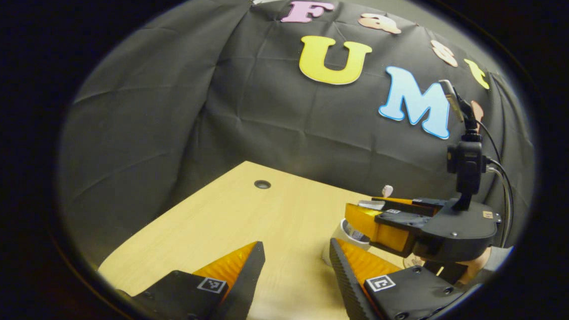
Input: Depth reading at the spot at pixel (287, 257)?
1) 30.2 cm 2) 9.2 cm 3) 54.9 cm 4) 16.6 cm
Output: 1
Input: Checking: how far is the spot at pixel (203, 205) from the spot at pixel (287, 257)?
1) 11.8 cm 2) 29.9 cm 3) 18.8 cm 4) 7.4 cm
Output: 2
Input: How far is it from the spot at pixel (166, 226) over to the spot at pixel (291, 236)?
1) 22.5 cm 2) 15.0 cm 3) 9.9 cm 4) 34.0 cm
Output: 4
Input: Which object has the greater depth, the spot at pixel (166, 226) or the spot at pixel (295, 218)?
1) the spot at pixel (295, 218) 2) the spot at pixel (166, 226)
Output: 1
